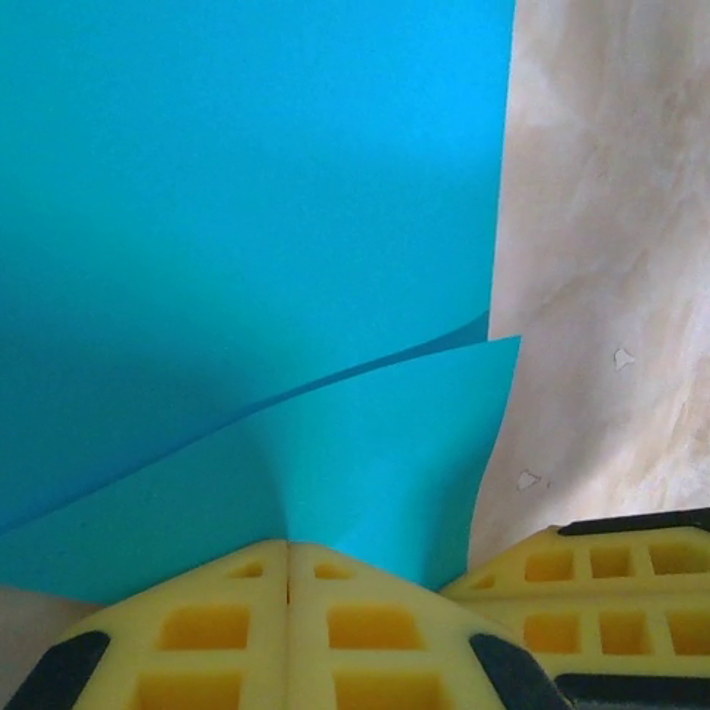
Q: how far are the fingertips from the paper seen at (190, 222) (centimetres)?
Roughly 5.7 cm.

